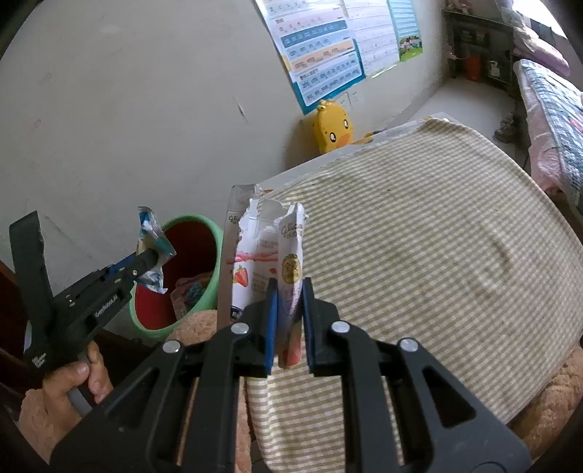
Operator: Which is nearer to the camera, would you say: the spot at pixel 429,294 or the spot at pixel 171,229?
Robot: The spot at pixel 429,294 is nearer the lens.
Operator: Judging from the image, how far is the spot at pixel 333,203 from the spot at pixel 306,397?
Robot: About 27.2 cm apart.
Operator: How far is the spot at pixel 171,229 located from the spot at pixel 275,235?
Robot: Around 38.0 cm.
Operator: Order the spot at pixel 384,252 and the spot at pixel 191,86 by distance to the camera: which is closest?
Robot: That would be the spot at pixel 384,252.
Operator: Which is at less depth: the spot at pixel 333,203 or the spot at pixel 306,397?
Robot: I'd say the spot at pixel 306,397.
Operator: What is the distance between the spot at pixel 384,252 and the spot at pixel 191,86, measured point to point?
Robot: roughly 54.7 cm
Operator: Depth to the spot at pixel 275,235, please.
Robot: Maybe 12.4 cm.
